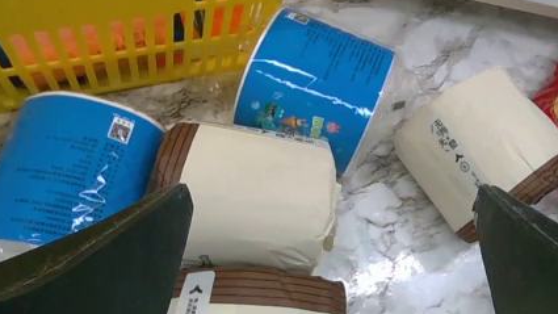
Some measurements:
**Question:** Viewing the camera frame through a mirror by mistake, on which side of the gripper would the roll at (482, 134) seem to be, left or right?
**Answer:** left

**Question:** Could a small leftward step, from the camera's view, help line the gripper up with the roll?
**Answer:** no

